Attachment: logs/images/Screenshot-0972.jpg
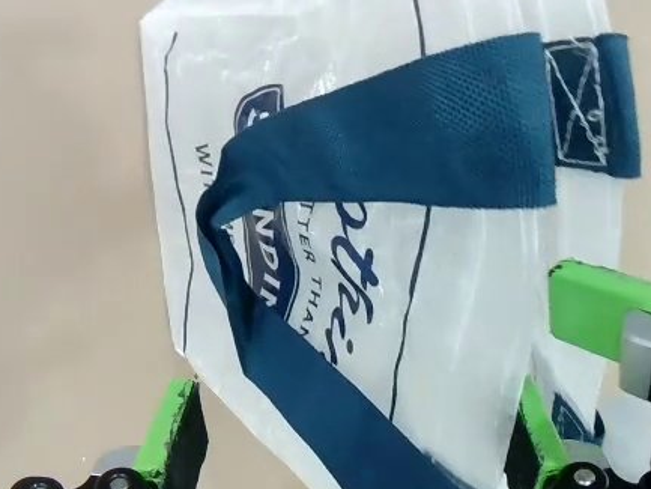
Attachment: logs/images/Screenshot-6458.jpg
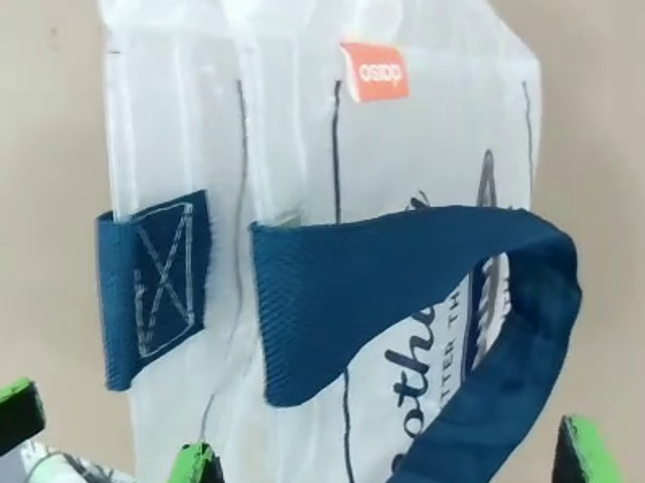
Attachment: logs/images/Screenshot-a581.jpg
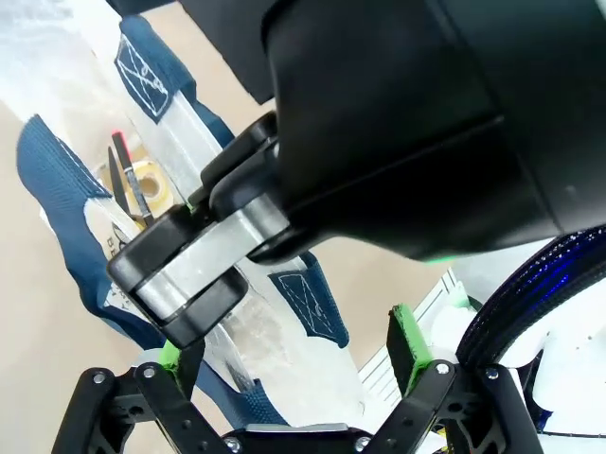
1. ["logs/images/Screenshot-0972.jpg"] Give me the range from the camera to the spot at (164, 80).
About 12.2 inches
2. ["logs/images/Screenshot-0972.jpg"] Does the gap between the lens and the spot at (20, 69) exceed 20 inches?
No
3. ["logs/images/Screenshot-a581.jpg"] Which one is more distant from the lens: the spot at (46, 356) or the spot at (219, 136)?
The spot at (46, 356)
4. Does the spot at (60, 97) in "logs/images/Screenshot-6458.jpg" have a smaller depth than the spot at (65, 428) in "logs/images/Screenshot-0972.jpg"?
No
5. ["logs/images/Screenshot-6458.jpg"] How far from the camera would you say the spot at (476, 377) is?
About 10.4 inches
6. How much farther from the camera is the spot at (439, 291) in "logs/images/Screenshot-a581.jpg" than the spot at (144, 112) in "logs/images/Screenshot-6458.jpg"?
24.5 inches
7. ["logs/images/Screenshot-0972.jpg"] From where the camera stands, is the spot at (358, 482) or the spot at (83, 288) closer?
The spot at (358, 482)
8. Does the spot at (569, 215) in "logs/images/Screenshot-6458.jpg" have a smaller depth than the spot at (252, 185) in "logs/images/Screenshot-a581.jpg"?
No
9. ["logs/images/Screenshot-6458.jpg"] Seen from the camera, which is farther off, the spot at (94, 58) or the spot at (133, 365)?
The spot at (94, 58)
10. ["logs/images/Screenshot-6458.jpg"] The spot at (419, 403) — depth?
About 8.9 inches
